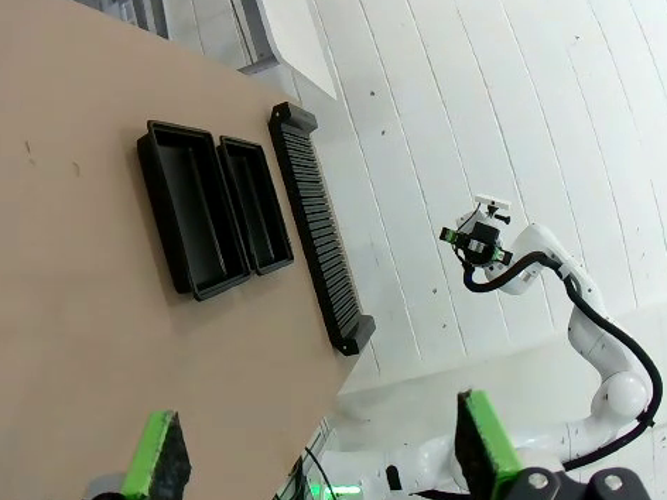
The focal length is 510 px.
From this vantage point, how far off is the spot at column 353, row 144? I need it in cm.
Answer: 210.0 centimetres
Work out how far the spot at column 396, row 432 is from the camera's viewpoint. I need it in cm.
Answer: 211.1 centimetres
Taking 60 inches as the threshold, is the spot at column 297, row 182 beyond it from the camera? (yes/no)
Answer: no
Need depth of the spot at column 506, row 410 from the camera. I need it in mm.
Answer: 1964 millimetres
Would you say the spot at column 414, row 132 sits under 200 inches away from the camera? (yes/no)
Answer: yes
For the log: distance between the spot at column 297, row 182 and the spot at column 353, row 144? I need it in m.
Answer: 1.246 metres
